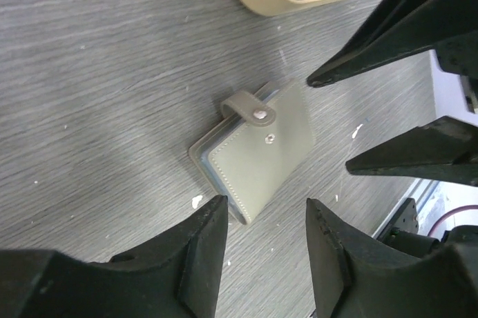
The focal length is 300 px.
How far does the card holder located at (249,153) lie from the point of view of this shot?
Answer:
8.7in.
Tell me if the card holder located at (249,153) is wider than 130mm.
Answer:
nope
